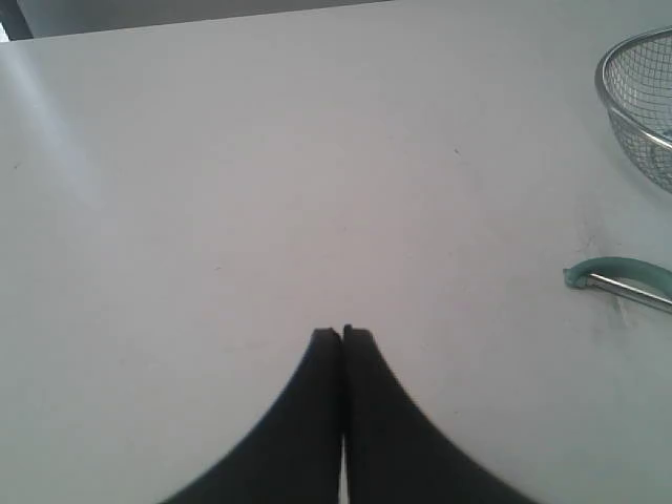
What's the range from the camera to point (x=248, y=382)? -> 25.9 centimeters
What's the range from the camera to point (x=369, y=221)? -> 34.9 centimeters
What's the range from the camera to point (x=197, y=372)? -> 26.5 centimeters
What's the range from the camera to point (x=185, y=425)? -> 24.3 centimeters
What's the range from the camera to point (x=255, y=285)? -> 31.0 centimeters
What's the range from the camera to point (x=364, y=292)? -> 30.0 centimeters
